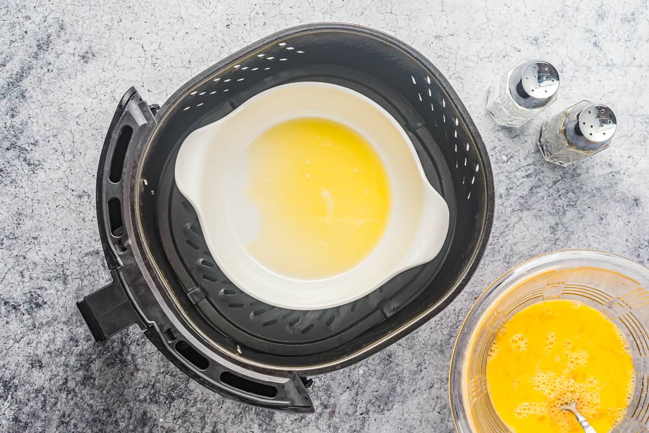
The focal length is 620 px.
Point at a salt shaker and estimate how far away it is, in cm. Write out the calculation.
Location: (577, 133)
Opposite edges: (541, 150), (614, 114)
Apparent size = √((614 - 541)² + (150 - 114)²) = 81 px
Physical size ≈ 5.6 cm
Distance = focal length × physical size / apparent size = 620 × 5.6 / 81 = 42.9 cm
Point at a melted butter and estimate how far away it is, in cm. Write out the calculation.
Location: (316, 198)
Opposite edges: (309, 117), (322, 277)
Apparent size = √((322 - 309)² + (277 - 117)²) = 161 px
Physical size ≈ 11.4 cm
Distance = focal length × physical size / apparent size = 620 × 11.4 / 161 = 43.9 cm
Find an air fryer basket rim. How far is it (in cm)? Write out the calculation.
Location: (158, 274)
Opposite edges: (132, 238), (490, 168)
Apparent size = √((490 - 132)² + (238 - 168)²) = 365 px
Physical size ≈ 22.5 cm
Distance = focal length × physical size / apparent size = 620 × 22.5 / 365 = 38.2 cm
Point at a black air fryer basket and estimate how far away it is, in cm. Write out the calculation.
Location: (185, 260)
Opposite edges: (94, 335), (461, 104)
Apparent size = √((461 - 94)² + (335 - 104)²) = 434 px
Physical size ≈ 28.3 cm
Distance = focal length × physical size / apparent size = 620 × 28.3 / 434 = 40.4 cm
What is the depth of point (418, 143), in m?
0.44
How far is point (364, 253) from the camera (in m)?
0.44
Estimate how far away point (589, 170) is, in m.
0.46
